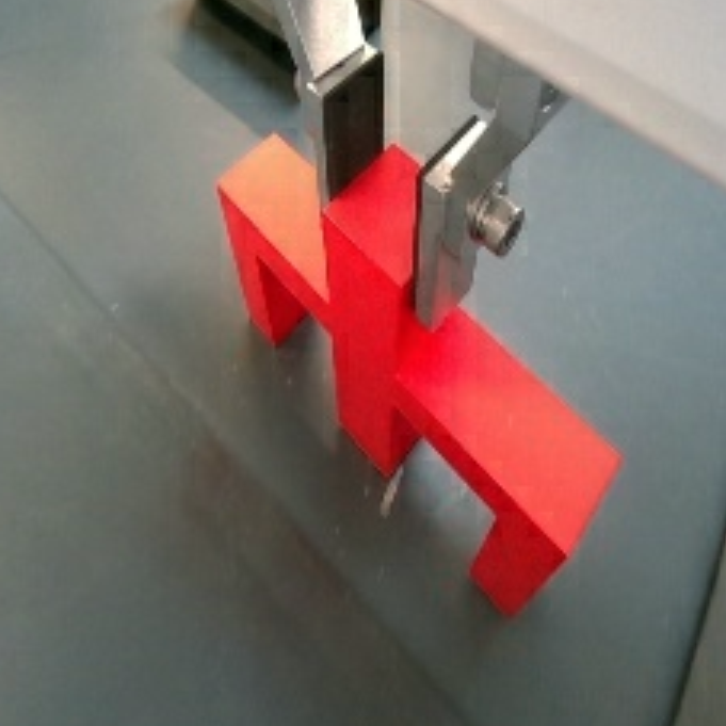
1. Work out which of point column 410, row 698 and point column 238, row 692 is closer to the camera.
Point column 238, row 692.
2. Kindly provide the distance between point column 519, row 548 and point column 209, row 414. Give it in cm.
14.2 cm.
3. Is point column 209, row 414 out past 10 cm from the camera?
Yes.
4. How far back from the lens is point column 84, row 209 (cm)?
27.4 cm.
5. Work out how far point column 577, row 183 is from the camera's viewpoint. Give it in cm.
28.8 cm.
